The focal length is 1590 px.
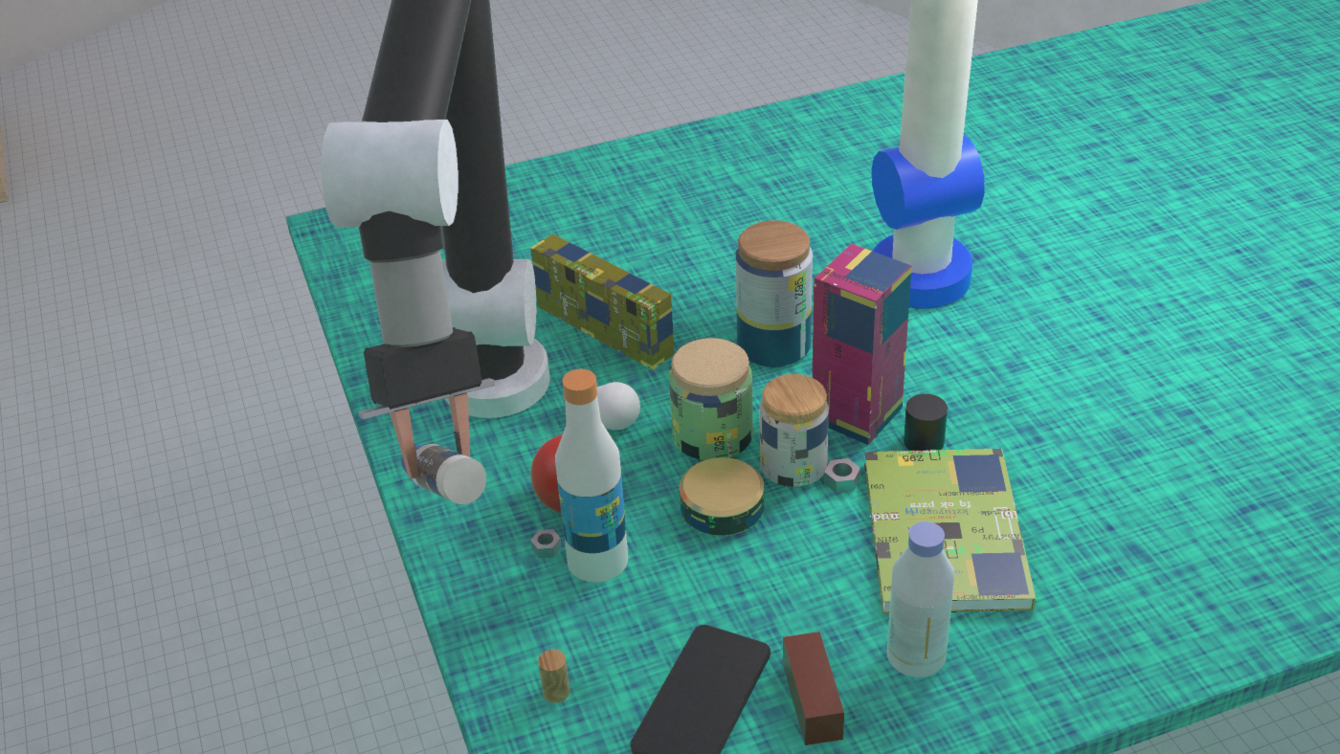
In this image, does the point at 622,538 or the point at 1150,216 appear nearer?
the point at 622,538

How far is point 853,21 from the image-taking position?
4.189 m

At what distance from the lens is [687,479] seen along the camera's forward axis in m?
1.597

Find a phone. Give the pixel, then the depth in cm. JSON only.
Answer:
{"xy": [703, 694], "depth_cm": 142.1}

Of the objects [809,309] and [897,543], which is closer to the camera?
[897,543]

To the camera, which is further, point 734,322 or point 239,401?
point 239,401

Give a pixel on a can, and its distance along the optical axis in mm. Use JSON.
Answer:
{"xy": [722, 497], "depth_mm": 1575}

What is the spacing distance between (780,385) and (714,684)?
32.6 cm

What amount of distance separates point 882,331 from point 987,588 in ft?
0.915

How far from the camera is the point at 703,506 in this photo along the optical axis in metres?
1.566

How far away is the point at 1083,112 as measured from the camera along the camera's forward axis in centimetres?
217.3

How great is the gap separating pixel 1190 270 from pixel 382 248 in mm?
1006

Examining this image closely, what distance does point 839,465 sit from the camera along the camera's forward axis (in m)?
1.634

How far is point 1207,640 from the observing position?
1455 millimetres

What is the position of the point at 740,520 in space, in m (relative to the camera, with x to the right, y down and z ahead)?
(0.069, 0.141, 1.568)

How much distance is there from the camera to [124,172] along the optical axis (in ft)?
12.345

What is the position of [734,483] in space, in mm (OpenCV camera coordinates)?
(65, 107, 1589)

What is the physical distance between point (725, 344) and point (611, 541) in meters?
0.259

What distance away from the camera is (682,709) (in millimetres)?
1409
